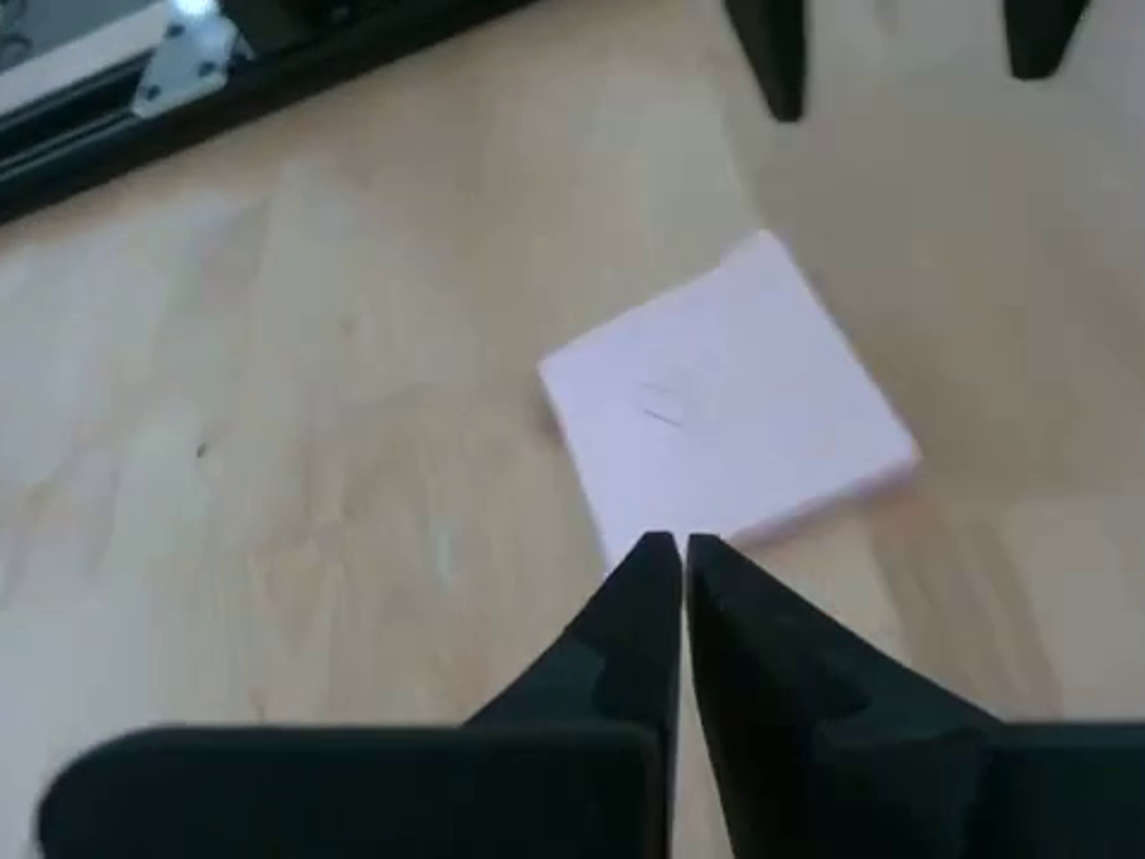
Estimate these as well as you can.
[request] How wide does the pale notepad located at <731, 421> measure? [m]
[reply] 0.074 meters
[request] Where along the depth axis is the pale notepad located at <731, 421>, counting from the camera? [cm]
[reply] 18.9 centimeters
